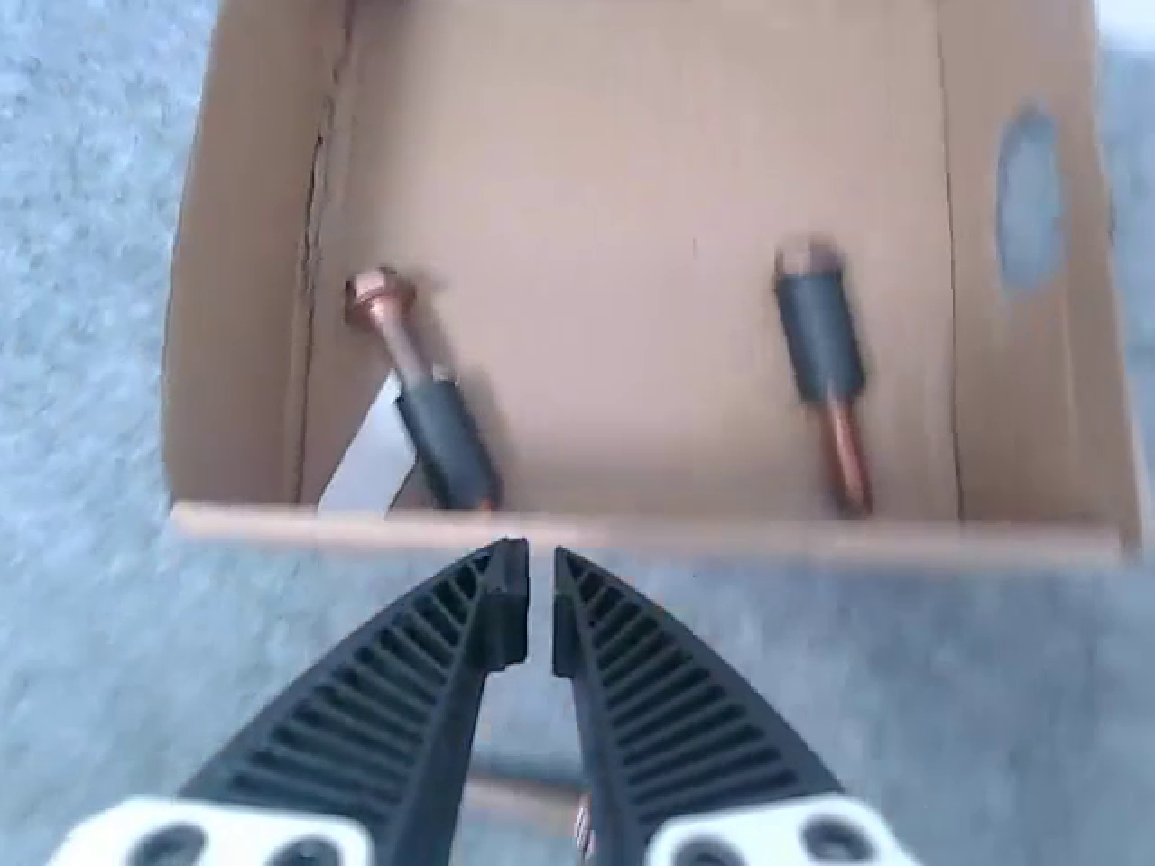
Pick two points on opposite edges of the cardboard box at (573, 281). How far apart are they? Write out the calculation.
Actual size ≈ 19.7 cm
Edge pixels: (174, 281), (1110, 281)
Size in pixels = 1110 − 174 = 936 px
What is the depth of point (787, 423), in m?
0.226
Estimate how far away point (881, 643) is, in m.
0.218
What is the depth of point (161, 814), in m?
0.073
